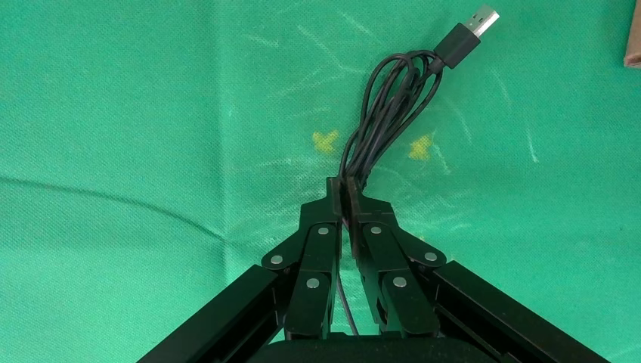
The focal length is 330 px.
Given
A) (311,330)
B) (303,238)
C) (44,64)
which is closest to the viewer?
(311,330)

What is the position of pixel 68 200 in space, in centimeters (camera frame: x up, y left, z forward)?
(-0.9, 14.5, 18.6)

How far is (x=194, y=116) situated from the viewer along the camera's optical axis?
7.25 inches

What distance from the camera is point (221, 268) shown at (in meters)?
0.202

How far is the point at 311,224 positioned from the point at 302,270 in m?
0.028

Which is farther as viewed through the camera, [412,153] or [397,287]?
[412,153]

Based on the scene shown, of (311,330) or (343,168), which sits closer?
(311,330)

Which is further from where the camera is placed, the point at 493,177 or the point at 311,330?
the point at 493,177

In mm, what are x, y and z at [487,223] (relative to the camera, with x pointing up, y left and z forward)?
(-25, -107, 212)

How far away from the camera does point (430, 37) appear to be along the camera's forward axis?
7.39 inches

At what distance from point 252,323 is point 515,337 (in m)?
0.063

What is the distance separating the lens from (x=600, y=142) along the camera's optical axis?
0.680ft

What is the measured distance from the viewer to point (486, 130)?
0.656ft

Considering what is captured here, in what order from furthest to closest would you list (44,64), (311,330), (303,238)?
(44,64)
(303,238)
(311,330)

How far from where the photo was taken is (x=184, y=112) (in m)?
0.183

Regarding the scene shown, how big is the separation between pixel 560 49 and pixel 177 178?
23.8cm

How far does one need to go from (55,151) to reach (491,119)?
0.252 m

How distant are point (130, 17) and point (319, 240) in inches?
6.21

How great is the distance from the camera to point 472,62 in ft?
0.629

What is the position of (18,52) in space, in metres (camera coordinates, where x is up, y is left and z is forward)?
(0.069, 0.157, 0.169)

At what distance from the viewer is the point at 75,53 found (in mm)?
172

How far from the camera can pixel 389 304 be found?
0.273 feet

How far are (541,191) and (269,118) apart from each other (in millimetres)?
178
